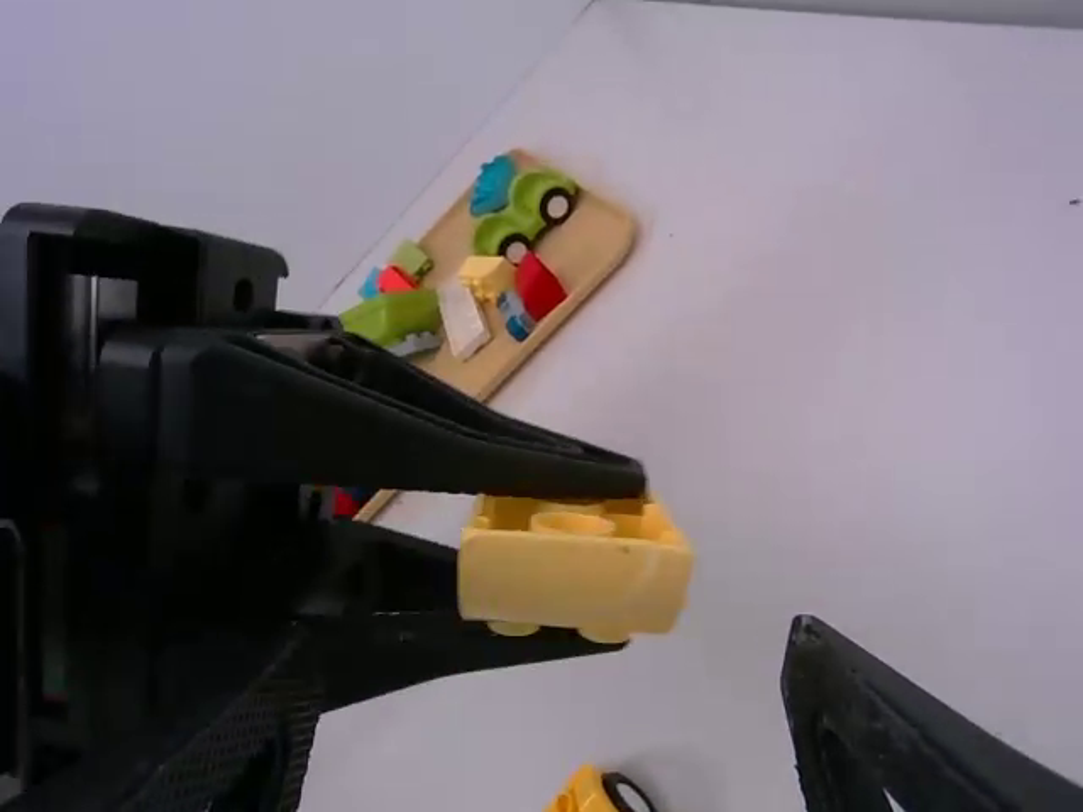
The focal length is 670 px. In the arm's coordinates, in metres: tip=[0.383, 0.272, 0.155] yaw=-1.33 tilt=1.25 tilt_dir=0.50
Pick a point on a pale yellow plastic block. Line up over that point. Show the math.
Pale yellow plastic block: pixel (576, 584)
Where the gripper would land: below the picture
Gap right in the picture: about 0.006 m
Gap up in the picture: about 0.010 m
Picture right, in the arm's axes = (cos(yaw), sin(yaw)) = (cos(-1.33), sin(-1.33)) = (0.238, -0.971)
Picture up, in the arm's axes = (-sin(yaw), cos(yaw)) = (0.971, 0.238)
Move = gap right * picture right + gap up * picture up = 0.006 * (0.238, -0.971) + 0.010 * (0.971, 0.238) = (0.011, -0.003) m
Target = tip + move = (0.383, 0.272) + (0.011, -0.003) = (0.394, 0.269) m
Distance to move = sqrt(0.011^2 + (-0.003)^2) = 0.011 m
Lined up before moving (within 0.02 m)? 0.011 < 0.02, so yes
